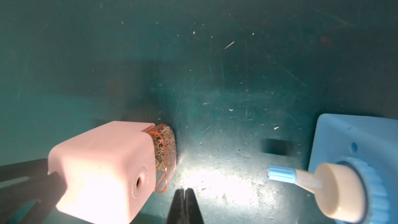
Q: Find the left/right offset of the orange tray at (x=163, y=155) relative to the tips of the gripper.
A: 1.5 cm to the left
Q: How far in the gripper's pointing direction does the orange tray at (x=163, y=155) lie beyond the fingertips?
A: About 5.4 cm
